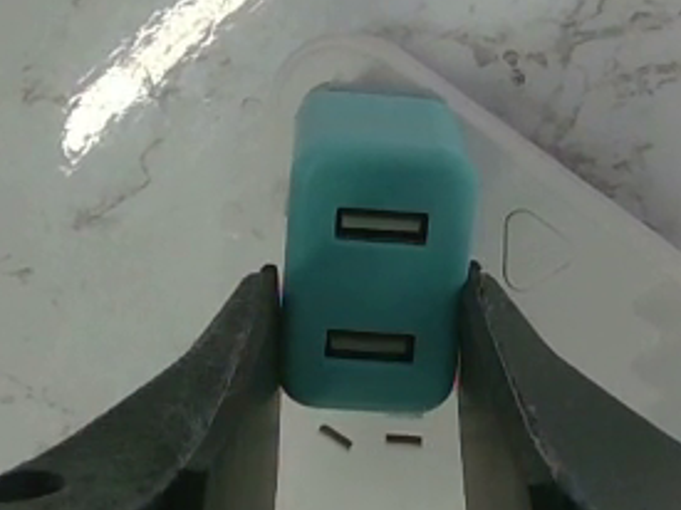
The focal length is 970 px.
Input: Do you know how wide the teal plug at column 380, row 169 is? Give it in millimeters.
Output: about 25 millimeters
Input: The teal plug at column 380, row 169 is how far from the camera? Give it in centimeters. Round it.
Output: about 13 centimeters
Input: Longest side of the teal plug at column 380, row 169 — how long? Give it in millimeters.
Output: about 46 millimeters
